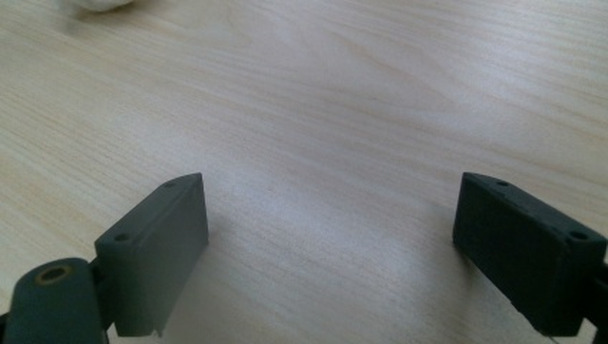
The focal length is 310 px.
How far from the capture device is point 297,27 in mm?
170

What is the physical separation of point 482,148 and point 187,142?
0.127 m

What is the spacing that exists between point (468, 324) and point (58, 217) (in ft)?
0.499

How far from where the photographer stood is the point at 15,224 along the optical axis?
0.117 m

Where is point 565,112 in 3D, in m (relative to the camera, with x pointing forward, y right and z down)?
(0.142, 0.120, -0.027)

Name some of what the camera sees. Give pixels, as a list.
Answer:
- paper ball (103,3)

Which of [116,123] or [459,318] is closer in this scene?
[459,318]

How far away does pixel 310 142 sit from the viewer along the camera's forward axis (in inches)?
5.31

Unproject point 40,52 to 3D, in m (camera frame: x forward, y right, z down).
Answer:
(0.161, -0.137, -0.062)

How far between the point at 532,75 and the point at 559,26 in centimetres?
4.6

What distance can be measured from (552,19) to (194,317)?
0.231m

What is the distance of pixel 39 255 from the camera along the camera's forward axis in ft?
0.367

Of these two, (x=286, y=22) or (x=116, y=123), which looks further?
(x=286, y=22)

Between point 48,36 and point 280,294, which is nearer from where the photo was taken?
point 280,294

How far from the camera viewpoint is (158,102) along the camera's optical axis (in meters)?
0.145

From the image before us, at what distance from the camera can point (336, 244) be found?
4.49 inches

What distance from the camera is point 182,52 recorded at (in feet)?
0.527

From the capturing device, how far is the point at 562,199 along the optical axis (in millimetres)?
122
